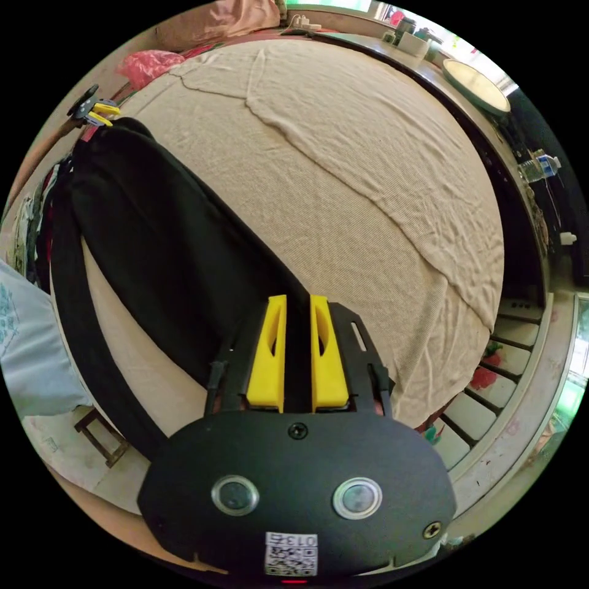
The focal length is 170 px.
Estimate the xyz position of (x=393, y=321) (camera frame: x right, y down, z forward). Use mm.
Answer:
(120, 27, 186)

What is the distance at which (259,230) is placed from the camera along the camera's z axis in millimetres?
175

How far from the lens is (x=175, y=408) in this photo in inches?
7.49

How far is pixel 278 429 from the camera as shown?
45 millimetres

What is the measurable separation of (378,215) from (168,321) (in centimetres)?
28.9

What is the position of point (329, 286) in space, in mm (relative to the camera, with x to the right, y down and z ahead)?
(38, -14, 181)

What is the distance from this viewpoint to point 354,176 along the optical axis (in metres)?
0.171

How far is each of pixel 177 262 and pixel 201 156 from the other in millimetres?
150

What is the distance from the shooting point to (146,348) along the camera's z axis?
18.2cm

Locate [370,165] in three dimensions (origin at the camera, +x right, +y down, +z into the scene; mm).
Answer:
(98, -173, 170)

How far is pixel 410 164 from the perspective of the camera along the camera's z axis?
17.0cm

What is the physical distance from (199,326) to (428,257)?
0.300 metres

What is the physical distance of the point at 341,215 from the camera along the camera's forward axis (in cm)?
17.6

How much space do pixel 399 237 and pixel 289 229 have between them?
0.439 ft

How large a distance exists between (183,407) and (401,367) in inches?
12.30

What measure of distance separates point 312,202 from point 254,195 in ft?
0.219

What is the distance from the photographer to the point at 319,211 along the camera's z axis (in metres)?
0.175

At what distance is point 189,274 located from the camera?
0.577 ft
